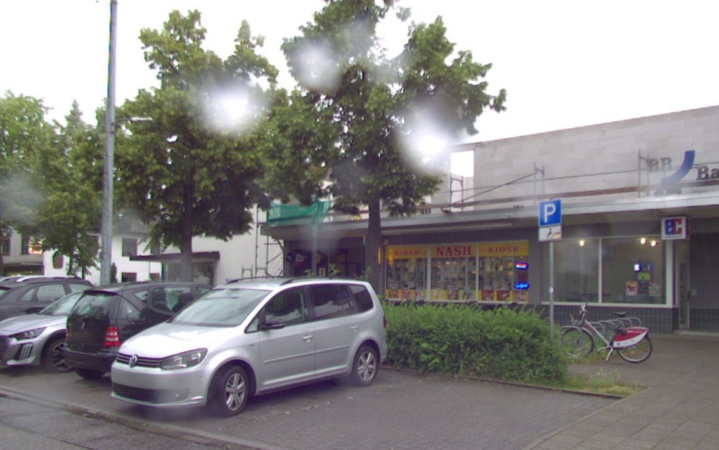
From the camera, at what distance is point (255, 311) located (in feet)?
26.0

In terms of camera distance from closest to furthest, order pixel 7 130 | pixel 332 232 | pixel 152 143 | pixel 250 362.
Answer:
1. pixel 250 362
2. pixel 152 143
3. pixel 332 232
4. pixel 7 130

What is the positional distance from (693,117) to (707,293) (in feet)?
16.9

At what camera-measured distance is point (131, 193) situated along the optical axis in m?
20.3

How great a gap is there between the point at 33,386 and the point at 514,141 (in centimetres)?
1655

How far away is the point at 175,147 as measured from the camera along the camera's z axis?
78.7 feet

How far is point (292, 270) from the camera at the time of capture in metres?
28.3

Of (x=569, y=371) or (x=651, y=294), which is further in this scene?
(x=651, y=294)

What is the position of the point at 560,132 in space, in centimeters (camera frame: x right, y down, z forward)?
(641, -285, 2067)

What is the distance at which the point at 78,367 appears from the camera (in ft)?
31.0

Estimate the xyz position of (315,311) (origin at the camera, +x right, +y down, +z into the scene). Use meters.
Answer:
(-0.61, 1.15, 8.63)

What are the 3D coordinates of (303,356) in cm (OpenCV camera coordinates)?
(-76, 172, 841)

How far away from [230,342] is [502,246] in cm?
1598

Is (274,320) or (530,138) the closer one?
(274,320)

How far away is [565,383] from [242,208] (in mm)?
16356

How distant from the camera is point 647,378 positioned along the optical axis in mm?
10199

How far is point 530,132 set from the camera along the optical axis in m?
21.2

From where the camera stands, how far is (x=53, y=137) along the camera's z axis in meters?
29.6

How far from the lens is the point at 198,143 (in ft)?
74.1

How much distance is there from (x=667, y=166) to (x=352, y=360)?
12.8 meters

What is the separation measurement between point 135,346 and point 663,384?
769cm

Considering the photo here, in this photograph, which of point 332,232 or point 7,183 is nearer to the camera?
point 332,232

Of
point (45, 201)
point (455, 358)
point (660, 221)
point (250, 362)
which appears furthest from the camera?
point (45, 201)
